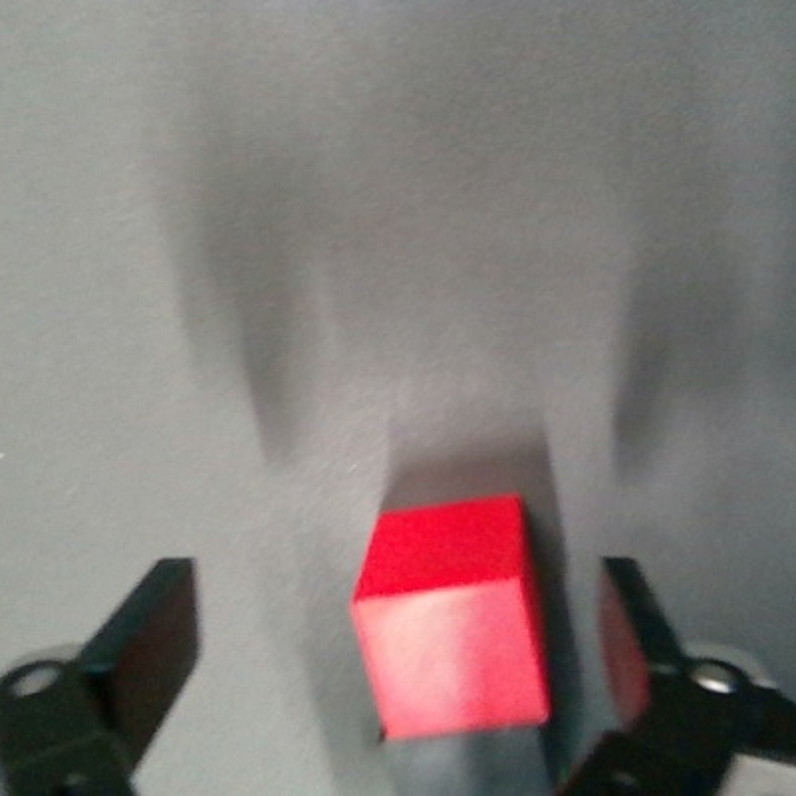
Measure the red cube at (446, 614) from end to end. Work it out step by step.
True size ≈ 4.8 cm
Edges: (431, 507), (463, 731)
Size in pixels = √((463 - 431)² + (731 - 507)²) = 226 px
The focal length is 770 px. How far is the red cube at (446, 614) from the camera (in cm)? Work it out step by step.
Depth = focal length × true size / size in pixels = 770 × 4.8 / 226 = 16.4 cm
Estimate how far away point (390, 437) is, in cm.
18.2
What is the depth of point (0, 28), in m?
0.164
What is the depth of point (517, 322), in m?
0.172
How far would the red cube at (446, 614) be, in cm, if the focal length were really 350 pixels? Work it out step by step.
Depth = focal length × true size / size in pixels = 350 × 4.8 / 226 = 7.4 cm
